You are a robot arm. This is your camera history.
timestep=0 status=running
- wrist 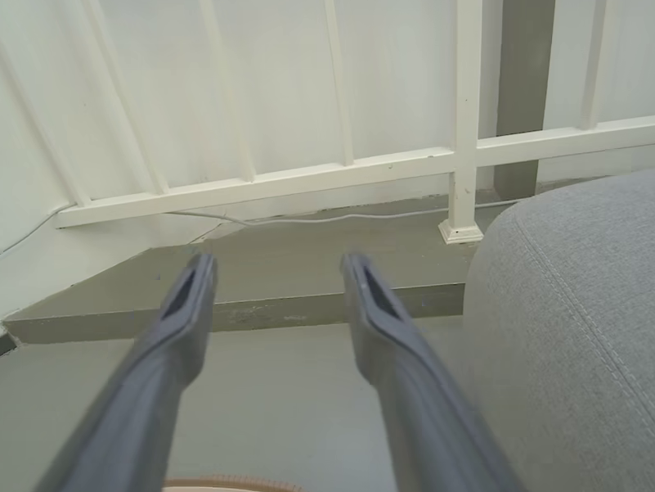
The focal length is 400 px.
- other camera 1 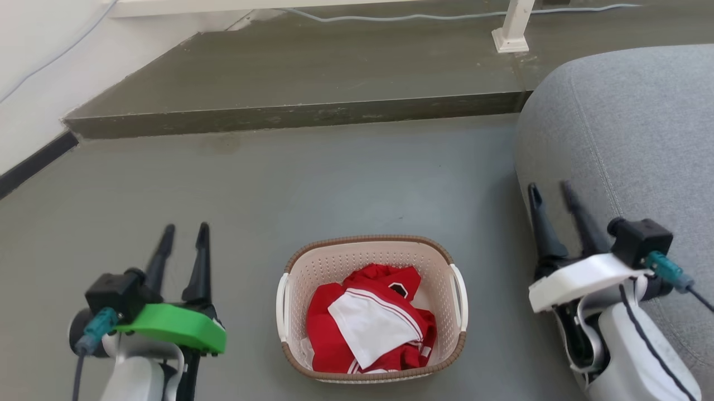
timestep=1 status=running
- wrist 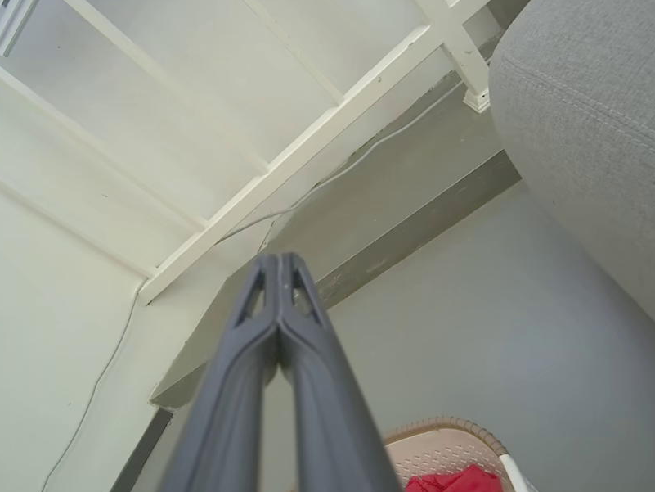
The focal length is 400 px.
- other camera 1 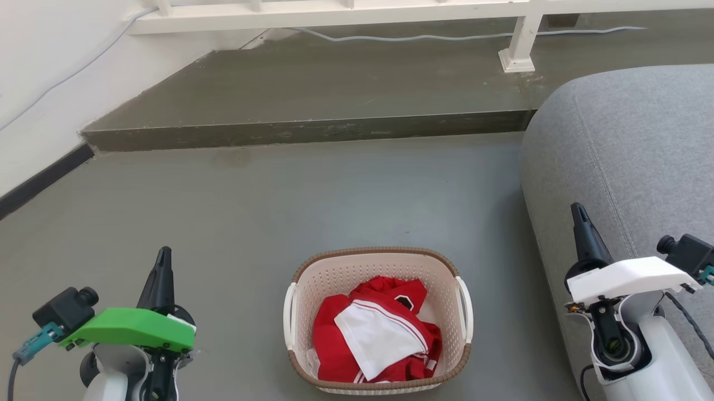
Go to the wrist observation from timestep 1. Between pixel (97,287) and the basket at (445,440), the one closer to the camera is the basket at (445,440).
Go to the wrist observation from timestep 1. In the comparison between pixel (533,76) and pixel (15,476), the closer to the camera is pixel (533,76).
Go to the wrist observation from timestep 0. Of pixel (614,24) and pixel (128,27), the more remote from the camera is pixel (128,27).
